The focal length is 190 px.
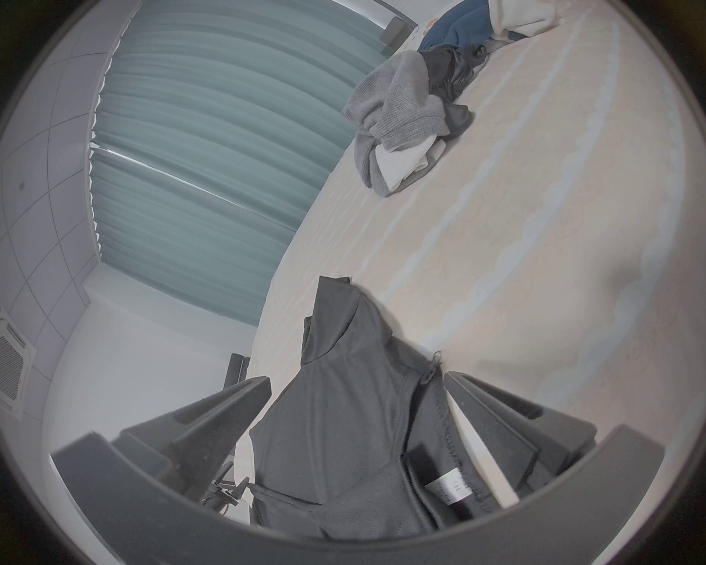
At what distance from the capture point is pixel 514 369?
0.08 m

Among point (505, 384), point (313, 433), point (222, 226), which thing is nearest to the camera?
point (505, 384)

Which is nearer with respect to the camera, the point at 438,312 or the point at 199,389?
the point at 438,312

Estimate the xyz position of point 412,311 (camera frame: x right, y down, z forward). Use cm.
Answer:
(5.5, 2.6, 16.9)

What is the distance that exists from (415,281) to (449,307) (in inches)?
1.92

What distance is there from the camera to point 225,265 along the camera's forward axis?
1.72 meters

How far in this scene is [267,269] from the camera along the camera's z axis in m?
1.83

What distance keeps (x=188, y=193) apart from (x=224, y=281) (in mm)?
1007

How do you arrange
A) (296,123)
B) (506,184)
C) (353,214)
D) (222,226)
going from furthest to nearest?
(222,226)
(296,123)
(353,214)
(506,184)

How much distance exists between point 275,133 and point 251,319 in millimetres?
2192

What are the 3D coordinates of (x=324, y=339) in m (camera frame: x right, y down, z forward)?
(-0.041, 0.084, 0.273)

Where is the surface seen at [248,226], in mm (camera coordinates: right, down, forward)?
(-896, -481, 1484)

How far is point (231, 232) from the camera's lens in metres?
1.50

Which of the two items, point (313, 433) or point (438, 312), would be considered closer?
point (438, 312)

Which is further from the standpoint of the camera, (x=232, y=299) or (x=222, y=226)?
(x=232, y=299)

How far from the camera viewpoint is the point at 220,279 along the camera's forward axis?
183.6 centimetres

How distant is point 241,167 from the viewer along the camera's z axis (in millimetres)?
1127

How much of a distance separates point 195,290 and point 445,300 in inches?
103.99

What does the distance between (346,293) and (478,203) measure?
184 millimetres

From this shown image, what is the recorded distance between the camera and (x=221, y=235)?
4.916 ft

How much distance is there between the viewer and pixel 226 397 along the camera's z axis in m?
0.06

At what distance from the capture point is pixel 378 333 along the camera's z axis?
0.18 m

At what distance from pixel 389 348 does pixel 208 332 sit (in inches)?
108.05
